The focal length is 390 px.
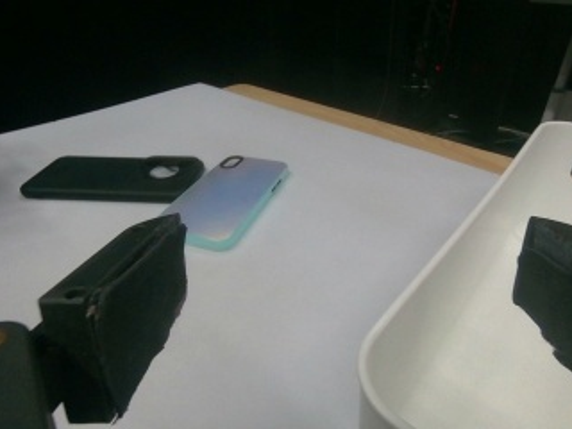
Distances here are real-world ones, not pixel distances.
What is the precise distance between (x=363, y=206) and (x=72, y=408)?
317 mm

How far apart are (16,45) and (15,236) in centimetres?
86.2

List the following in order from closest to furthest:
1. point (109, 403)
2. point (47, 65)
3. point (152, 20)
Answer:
point (109, 403), point (47, 65), point (152, 20)

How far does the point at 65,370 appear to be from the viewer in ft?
0.21

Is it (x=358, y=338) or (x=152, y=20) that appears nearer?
(x=358, y=338)

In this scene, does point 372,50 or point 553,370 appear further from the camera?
point 372,50

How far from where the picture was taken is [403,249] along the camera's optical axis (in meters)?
0.31

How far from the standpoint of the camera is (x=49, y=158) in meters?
0.46

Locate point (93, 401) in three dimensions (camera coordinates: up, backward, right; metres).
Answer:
(-0.030, -0.065, -0.031)

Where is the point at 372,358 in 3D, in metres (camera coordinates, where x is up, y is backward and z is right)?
(-0.047, -0.125, 0.028)

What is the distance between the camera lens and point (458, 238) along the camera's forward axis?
16.5 cm

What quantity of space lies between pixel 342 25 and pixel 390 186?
1301mm

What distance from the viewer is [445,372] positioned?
216 mm

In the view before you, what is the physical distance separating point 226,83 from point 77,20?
0.61 m

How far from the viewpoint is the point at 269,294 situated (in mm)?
272

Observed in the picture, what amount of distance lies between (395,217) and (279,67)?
57.98 inches

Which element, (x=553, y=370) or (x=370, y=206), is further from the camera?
(x=370, y=206)

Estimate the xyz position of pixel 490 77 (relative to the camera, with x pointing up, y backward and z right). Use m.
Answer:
(0.588, -1.607, 0.880)

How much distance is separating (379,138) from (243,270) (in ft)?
0.94

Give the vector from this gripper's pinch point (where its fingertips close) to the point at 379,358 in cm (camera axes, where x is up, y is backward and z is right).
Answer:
(-4.4, -2.3, 1.7)

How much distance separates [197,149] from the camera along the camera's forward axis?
47.7cm

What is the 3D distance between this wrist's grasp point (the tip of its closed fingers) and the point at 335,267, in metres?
0.18

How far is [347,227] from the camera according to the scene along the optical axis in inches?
13.11

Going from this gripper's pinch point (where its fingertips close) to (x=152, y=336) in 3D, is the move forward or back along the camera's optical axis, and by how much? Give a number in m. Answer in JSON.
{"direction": "back", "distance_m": 0.035}

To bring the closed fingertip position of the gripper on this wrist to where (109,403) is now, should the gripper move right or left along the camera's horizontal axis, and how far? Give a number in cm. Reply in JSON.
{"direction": "left", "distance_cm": 4.5}

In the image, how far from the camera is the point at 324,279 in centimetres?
28.2

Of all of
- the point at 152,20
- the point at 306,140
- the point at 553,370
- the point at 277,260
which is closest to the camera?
the point at 553,370
